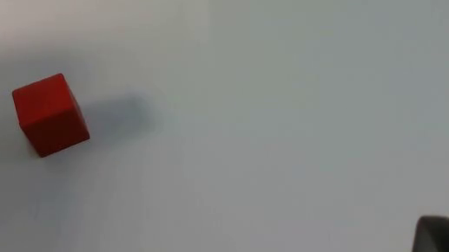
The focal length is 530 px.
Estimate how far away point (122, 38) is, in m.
0.617
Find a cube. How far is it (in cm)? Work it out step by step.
Pixel: (51, 114)
Edge pixels: (35, 82), (62, 149)
Span in pixels = √((62 − 35)² + (149 − 82)²) = 72 px
True span ≈ 6.9 cm
Distance = focal length × true span ÷ span in pixels = 530 × 6.9 ÷ 72 = 50.8 cm
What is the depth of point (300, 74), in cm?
55.4
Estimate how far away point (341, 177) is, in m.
0.466
